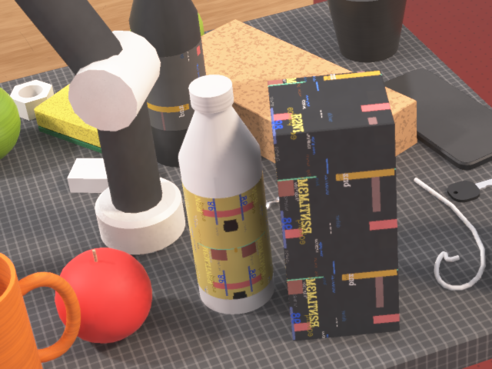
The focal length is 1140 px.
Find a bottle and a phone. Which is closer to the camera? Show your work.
Bottle: at (225, 202), depth ≈ 80.7 cm
Phone: at (447, 118), depth ≈ 104.5 cm
Comparison: 80.7 < 104.5
Closer: bottle
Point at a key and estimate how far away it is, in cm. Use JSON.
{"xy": [467, 190], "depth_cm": 96.3}
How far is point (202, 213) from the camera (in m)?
0.82
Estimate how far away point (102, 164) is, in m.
1.02
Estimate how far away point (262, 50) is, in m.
1.10
